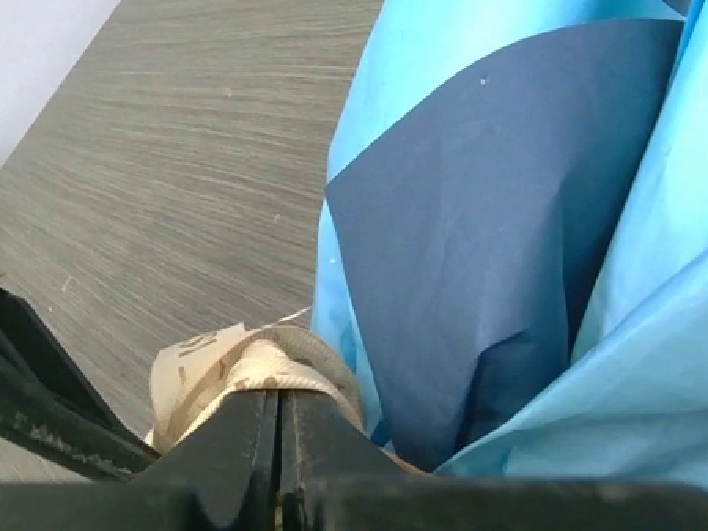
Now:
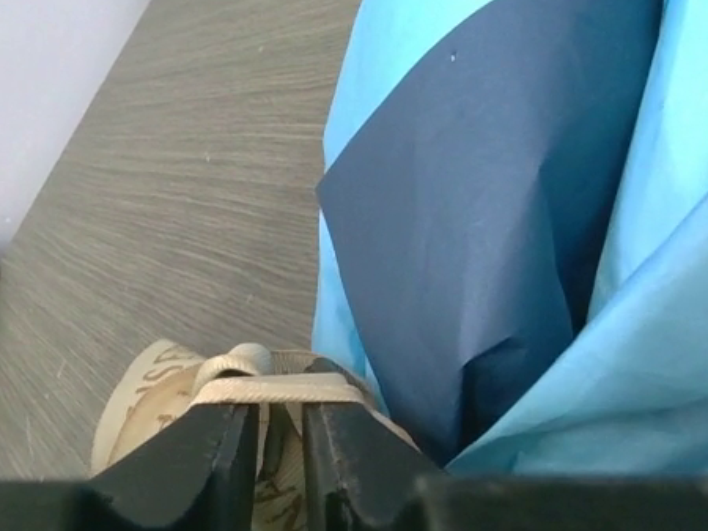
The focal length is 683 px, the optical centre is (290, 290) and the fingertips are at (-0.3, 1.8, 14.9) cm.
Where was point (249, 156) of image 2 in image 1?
[274, 93]
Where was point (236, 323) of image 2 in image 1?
[263, 239]
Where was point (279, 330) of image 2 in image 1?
[309, 244]
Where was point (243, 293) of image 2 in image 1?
[270, 213]
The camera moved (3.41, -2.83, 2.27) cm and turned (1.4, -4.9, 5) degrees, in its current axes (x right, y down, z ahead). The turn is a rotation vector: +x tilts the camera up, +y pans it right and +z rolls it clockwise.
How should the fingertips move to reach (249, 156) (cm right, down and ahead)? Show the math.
In image 1: (274, 93)
Lens distortion: small
Corrected for the turn = (274, 93) rotated by (-1.4, 4.9, -5) degrees = (316, 110)
Parallax in x = 316 - 249 = 67 px
Pixels from centre = 316 - 290 = 26 px
Depth = (focal length * move right - pixels from centre * move ahead) / parallax = (683 * 3.41 - 26 * 2.27) / 67 = (2329.03 - 59.02) / 67 = 2270.01 / 67 = 33.9 cm
Right of the camera = (x - centre x) * depth / focal length = (249 - 290) * 33.9 / 683 = -2.0 cm
Down from the camera = (y - centre y) * depth / focal length = (156 - 290) * 33.9 / 683 = -6.7 cm
From the fingertips = (right, down, depth) - fingertips = (-2.0, -6.7, 33.9) - (-0.3, 1.8, 14.9) = (-1.7, -8.5, 19.0) cm
Between the fingers? no
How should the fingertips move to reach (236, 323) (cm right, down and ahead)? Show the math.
In image 1: (263, 239)
Lens distortion: small
Corrected for the turn = (263, 239) rotated by (-1.4, 4.9, -5) degrees = (318, 256)
Parallax in x = 318 - 236 = 82 px
Pixels from centre = 318 - 290 = 28 px
Depth = (focal length * move right - pixels from centre * move ahead) / parallax = (683 * 3.41 - 28 * 2.27) / 82 = (2329.03 - 63.56) / 82 = 2265.47 / 82 = 27.6 cm
Right of the camera = (x - centre x) * depth / focal length = (236 - 290) * 27.6 / 683 = -2.2 cm
Down from the camera = (y - centre y) * depth / focal length = (323 - 290) * 27.6 / 683 = 1.3 cm
From the fingertips = (right, down, depth) - fingertips = (-2.2, 1.3, 27.6) - (-0.3, 1.8, 14.9) = (-1.9, -0.5, 12.7) cm
Between the fingers? no
